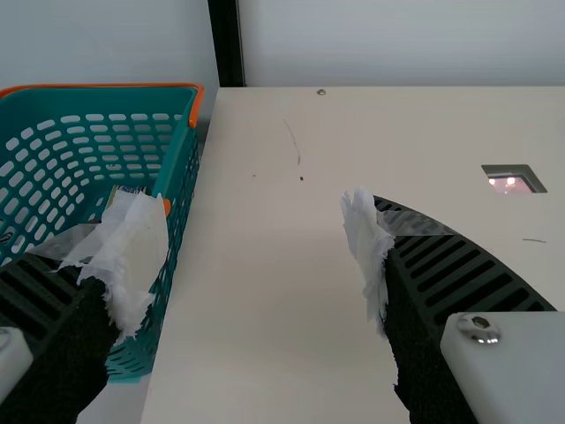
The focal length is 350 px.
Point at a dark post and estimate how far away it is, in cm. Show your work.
Pixel: (227, 45)
Endpoints: (214, 44), (241, 41)
Size in the image = sqrt((241 - 214)^2 + (44 - 41)^2) = 27 px
True size: about 4.3 cm
Depth = focal length * true size / size in the image = 350 * 4.3 / 27 = 55.7 cm
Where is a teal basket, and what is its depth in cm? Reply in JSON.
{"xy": [183, 181], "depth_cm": 37.7}
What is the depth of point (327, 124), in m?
0.506
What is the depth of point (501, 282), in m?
0.082
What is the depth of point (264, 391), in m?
0.273
